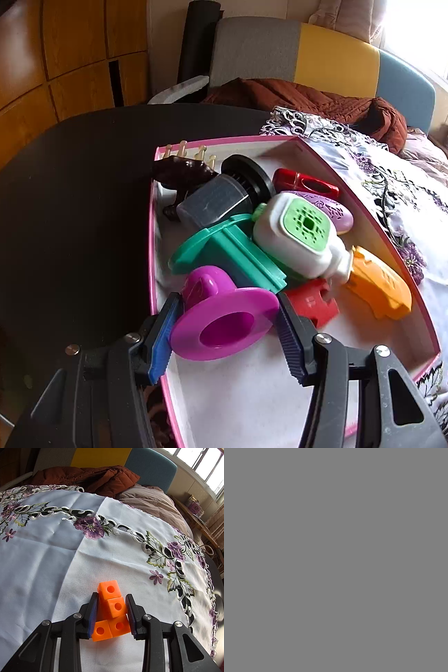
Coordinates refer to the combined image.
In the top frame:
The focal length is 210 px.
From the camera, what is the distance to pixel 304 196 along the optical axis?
0.573 feet

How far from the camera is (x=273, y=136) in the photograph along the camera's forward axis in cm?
25.6

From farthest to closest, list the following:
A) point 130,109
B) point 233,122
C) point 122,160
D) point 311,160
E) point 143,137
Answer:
point 130,109 → point 233,122 → point 143,137 → point 122,160 → point 311,160

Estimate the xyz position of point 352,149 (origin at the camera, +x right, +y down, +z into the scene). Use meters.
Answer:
(0.244, -0.147, 0.335)

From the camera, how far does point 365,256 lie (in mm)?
138

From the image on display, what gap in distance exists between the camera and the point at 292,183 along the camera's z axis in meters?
0.19

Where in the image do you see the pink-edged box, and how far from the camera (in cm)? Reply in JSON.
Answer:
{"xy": [371, 236], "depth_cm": 15.9}

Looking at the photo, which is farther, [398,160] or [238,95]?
[238,95]

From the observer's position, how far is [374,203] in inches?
9.18

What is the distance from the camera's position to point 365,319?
12.5cm

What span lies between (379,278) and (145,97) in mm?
1431

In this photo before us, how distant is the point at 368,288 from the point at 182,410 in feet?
0.49

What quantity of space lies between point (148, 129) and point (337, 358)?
15.92 inches

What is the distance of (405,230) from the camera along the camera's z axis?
0.19 meters

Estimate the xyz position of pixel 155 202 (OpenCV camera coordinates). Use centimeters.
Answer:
(-6.0, -2.0, 17.6)

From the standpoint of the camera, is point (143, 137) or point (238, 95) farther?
point (238, 95)

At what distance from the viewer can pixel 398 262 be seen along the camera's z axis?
0.424ft

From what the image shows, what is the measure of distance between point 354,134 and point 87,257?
0.50 metres
